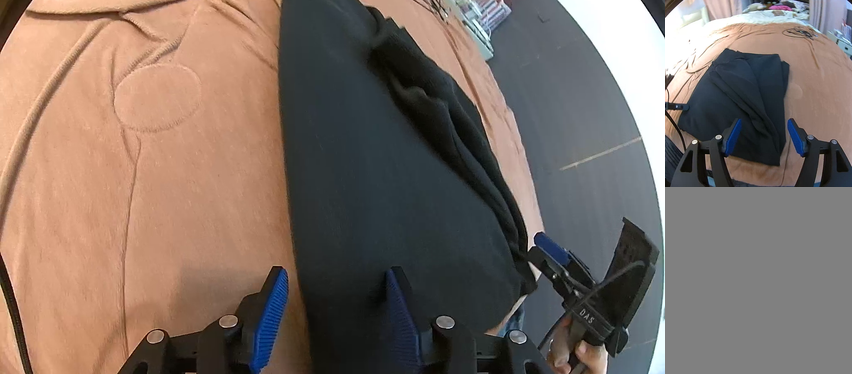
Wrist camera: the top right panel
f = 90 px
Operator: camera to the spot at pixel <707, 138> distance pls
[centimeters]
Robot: 18.3
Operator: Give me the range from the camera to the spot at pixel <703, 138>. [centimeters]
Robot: 18.3
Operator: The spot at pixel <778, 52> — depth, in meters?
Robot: 0.365
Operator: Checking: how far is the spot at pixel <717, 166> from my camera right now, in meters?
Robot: 0.043
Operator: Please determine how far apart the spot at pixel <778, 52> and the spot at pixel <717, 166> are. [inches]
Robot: 16.3
